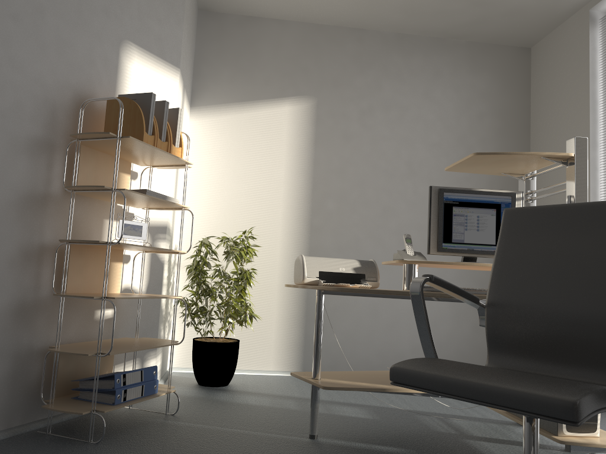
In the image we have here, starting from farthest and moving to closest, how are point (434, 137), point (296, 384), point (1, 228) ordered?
point (434, 137) → point (296, 384) → point (1, 228)

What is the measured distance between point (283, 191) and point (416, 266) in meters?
1.88

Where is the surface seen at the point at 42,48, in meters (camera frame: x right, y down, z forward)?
(-1.23, -0.84, 2.47)

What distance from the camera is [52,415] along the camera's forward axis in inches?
101

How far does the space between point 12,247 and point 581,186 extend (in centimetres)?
274

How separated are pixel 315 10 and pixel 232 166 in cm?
147

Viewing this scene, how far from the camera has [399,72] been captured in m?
4.61

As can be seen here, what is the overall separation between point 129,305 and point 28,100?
127 centimetres

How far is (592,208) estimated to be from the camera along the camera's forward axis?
1.64 m

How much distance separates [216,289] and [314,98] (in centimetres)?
189

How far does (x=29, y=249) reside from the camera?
2.42 m

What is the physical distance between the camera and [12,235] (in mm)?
2336

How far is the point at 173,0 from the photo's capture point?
11.4 feet

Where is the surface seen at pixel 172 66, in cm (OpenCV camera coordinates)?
(-86, -106, 347)

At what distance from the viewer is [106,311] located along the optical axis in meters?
2.91

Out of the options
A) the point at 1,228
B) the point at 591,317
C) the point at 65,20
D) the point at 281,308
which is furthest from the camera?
the point at 281,308

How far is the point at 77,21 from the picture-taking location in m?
2.68

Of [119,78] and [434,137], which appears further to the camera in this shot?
[434,137]

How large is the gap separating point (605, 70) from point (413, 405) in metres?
2.81

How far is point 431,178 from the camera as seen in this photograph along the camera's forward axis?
4.55 meters

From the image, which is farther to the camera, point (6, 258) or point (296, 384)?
point (296, 384)

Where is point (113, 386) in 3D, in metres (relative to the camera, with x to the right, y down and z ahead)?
(-0.88, 0.75, 2.44)

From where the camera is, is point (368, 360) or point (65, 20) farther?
point (368, 360)
